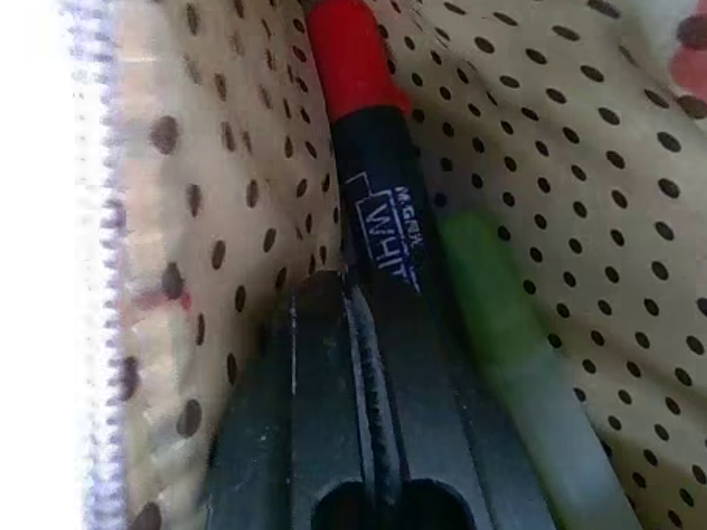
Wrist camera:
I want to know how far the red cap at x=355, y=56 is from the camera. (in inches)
5 in.
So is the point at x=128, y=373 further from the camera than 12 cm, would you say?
No.
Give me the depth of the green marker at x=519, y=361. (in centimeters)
11 cm.
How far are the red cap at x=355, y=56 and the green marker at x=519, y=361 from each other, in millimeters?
65 mm.
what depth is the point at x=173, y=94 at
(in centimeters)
6 cm.
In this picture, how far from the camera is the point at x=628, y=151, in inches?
4 in.
